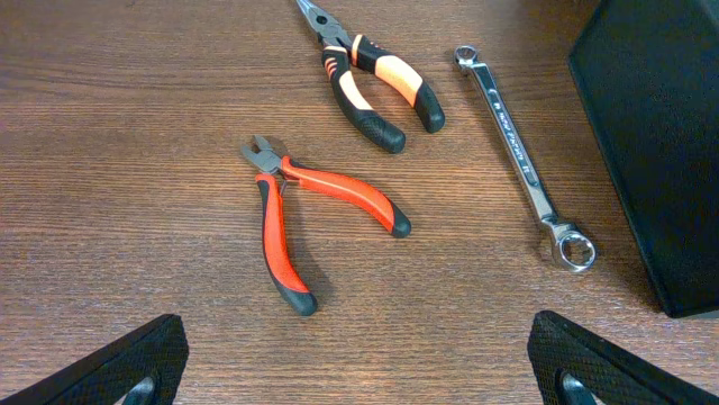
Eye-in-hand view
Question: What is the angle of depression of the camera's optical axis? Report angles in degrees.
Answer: 63 deg

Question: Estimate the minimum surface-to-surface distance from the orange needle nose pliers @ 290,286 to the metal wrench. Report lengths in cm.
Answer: 7 centimetres

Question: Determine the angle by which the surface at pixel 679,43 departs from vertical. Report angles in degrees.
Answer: 1 deg

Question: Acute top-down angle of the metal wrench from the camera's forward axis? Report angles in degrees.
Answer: 14 deg

